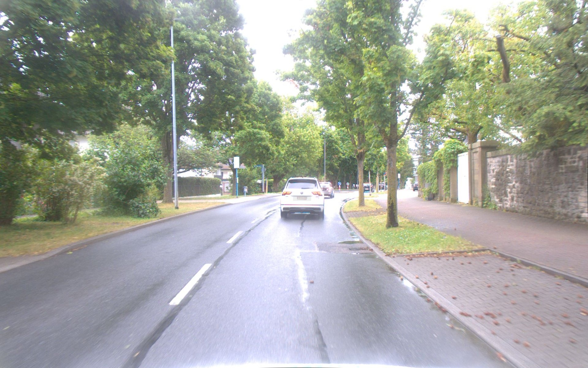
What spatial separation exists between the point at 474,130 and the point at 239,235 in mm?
19271

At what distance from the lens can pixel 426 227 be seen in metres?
13.9

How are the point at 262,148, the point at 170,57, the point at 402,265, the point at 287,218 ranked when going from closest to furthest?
the point at 402,265 < the point at 170,57 < the point at 287,218 < the point at 262,148

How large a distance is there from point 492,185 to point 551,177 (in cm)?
432

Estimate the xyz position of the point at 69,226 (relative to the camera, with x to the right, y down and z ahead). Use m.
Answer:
(-6.86, 1.29, 14.81)

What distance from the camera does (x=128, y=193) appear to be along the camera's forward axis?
18.7 m

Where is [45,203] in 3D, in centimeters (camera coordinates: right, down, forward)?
(-853, 72, 1666)

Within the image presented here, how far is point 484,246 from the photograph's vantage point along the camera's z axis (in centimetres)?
994

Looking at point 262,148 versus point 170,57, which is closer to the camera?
point 170,57

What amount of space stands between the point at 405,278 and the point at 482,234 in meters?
4.86

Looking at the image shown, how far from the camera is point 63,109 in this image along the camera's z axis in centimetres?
1237

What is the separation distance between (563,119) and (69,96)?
1170cm

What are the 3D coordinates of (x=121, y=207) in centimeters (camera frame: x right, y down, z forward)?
(-668, 95, 1859)

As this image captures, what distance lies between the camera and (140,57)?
1279cm

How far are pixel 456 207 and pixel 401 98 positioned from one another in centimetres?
922

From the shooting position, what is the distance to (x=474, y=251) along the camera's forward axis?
9.67 meters

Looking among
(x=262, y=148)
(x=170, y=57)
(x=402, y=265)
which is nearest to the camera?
(x=402, y=265)

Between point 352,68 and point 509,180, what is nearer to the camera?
point 352,68

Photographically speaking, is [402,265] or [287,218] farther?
[287,218]

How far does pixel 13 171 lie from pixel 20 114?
4.46m

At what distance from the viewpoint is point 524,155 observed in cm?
1415

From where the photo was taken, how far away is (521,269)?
798 cm

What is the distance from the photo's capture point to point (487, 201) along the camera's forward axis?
19.0 meters
